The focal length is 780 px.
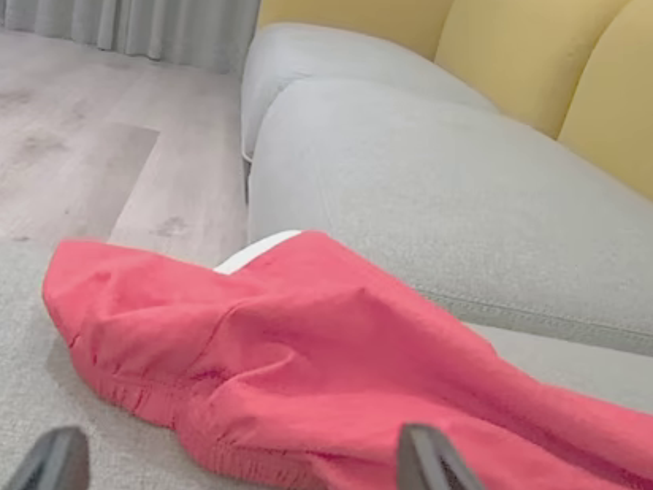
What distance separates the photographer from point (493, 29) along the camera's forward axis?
2333mm

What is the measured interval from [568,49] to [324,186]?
1088mm

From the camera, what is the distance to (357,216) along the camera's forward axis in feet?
2.592

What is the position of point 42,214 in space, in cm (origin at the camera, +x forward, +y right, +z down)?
(154.6, -57.4, -6.4)

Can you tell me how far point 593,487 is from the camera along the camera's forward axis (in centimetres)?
27.8

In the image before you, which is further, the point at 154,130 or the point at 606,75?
the point at 154,130

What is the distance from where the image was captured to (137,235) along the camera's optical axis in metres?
1.569

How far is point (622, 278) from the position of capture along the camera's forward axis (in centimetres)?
76.5

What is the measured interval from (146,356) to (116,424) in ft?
0.110

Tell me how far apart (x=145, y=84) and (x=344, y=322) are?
298.1 centimetres

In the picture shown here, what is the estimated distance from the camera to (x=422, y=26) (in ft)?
9.502

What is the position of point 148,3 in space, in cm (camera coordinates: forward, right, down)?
(368.6, -82.0, -108.7)

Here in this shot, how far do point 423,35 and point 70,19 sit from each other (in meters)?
1.727

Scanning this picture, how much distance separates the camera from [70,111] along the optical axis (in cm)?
239.0

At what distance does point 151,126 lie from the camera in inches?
97.20

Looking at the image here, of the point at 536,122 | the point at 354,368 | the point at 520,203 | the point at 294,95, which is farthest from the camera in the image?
the point at 536,122

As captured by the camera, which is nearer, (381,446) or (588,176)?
(381,446)

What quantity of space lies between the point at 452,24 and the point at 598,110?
1.278m

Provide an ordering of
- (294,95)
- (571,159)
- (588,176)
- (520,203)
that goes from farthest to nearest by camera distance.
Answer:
(294,95) → (571,159) → (588,176) → (520,203)

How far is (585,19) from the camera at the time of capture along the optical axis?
1780 millimetres

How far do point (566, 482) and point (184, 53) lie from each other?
145.72 inches

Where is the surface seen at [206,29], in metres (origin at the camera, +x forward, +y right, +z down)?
(3.747, -0.561, -0.981)

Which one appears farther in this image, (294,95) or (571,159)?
(294,95)
